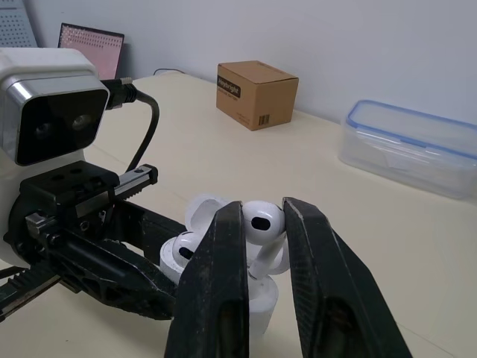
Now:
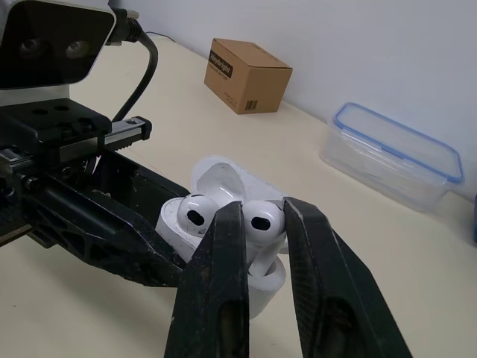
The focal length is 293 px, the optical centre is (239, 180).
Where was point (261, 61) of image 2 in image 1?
[266, 77]
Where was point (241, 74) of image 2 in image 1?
[249, 92]
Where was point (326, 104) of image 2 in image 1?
[339, 106]
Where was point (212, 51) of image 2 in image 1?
[219, 76]
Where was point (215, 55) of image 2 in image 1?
[222, 79]
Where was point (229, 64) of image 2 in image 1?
[237, 85]
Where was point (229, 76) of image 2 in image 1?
[238, 96]
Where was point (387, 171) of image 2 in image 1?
[411, 163]
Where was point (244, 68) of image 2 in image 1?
[252, 87]
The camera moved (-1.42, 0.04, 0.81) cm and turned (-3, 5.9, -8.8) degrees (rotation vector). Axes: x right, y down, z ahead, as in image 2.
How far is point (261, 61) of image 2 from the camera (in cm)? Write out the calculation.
Match in image 1: (266, 77)
Lens distortion: small
Corrected for the turn = (266, 77) rotated by (3, -5.9, 8.8) degrees = (253, 63)
Shift in x = 253 - 261 = -8 px, too small to triangulate
Depth: about 55.6 cm
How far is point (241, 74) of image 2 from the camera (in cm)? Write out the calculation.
Match in image 1: (249, 92)
Lens distortion: small
Corrected for the turn = (249, 92) rotated by (3, -5.9, 8.8) degrees = (234, 75)
Shift in x = 234 - 241 = -7 px, too small to triangulate
Depth: about 53.6 cm
